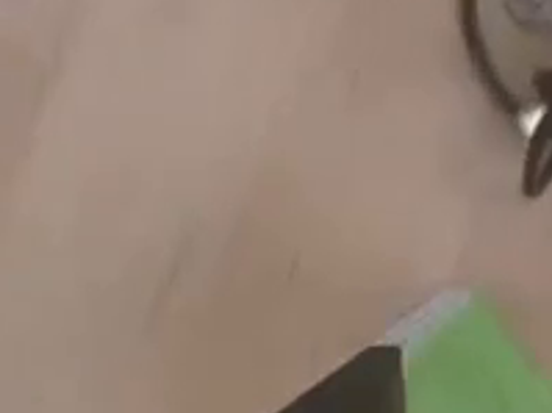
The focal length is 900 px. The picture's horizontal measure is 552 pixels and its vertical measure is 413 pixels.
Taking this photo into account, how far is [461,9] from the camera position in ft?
0.68

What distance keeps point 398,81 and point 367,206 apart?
0.03 metres

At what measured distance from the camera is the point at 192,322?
8.15 inches

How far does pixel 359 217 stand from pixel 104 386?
2.57 inches

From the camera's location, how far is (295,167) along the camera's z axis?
208mm

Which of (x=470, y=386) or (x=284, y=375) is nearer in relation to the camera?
(x=470, y=386)

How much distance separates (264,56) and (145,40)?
0.081 feet

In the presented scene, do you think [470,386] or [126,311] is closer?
[470,386]

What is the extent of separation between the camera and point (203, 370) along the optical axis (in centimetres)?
20.7

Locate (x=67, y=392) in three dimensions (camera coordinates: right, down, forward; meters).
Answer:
(-0.042, 0.040, 0.207)

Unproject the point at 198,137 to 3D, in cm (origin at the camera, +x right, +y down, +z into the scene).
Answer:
(-1.5, -1.5, 20.7)

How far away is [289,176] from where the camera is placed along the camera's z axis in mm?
208

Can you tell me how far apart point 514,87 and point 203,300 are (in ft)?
0.28

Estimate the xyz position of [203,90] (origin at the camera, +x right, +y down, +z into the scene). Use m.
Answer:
(-0.014, -0.025, 0.208)

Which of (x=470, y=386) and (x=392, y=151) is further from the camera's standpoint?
(x=392, y=151)

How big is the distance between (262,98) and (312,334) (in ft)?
0.17

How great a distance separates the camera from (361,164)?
0.21 meters

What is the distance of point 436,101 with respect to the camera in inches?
8.19

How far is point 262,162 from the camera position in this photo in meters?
0.21

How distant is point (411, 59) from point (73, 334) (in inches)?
3.72

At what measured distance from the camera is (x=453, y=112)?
0.683ft
